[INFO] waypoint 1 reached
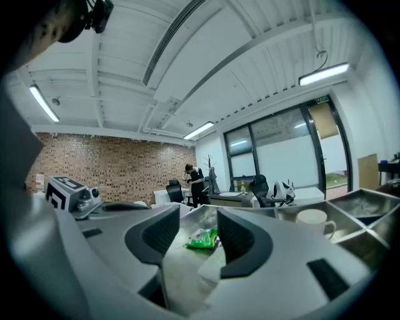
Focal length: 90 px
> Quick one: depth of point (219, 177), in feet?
about 10.6 feet
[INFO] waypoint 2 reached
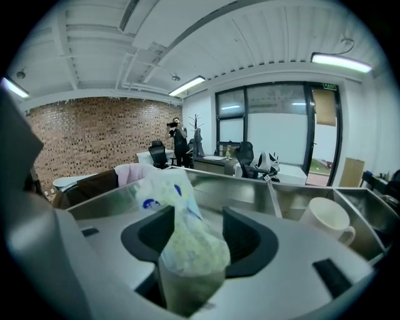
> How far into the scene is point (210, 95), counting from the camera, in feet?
about 8.7 feet
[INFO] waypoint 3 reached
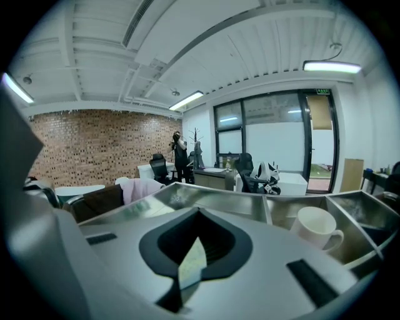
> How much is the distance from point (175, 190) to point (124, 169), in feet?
about 9.9 feet
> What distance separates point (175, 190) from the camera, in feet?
about 1.3 feet
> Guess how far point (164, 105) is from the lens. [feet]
about 9.6 feet
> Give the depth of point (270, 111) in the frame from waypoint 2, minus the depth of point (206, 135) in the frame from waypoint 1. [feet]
-5.9 feet
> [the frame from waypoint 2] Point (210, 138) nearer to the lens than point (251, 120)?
no
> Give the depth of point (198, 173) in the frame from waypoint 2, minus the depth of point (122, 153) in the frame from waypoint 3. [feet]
-6.9 feet
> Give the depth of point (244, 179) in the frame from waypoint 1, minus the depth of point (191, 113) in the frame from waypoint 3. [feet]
-1.8 feet
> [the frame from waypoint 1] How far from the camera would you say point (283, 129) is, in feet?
about 6.8 feet
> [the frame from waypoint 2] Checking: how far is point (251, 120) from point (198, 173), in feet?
about 9.2 feet
